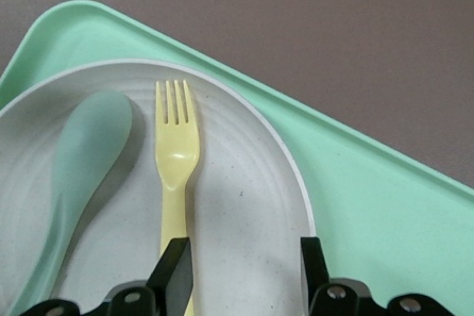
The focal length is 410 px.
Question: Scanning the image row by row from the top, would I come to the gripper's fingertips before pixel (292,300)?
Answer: yes

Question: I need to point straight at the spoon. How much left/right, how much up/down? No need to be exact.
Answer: left 3 inches; up 2 inches

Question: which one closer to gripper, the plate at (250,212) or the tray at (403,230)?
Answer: the plate

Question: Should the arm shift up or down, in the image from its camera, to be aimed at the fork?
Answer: up

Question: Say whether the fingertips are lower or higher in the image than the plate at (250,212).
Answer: lower

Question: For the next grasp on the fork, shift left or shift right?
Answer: left

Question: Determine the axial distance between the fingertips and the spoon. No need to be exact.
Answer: around 2 inches

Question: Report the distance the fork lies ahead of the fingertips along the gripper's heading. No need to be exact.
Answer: around 2 inches

